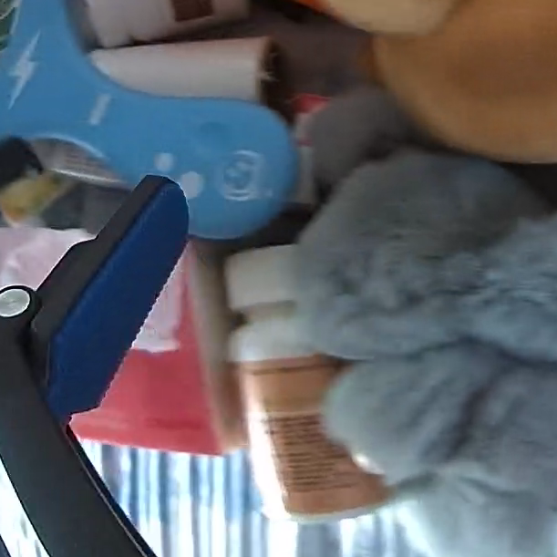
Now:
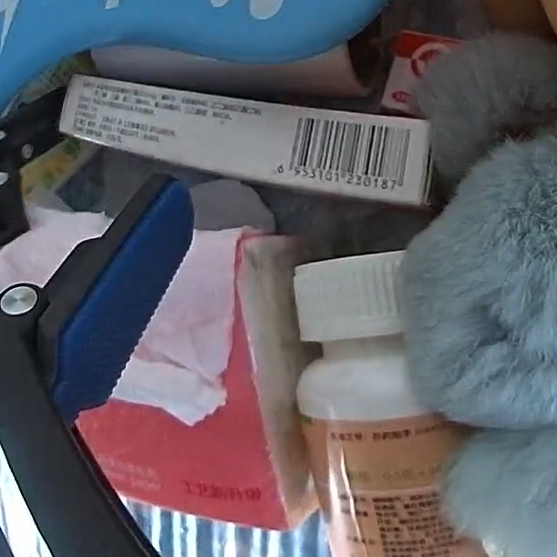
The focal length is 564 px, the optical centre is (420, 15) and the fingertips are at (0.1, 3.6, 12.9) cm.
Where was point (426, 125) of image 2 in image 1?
[312, 151]
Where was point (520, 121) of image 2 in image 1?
[381, 149]
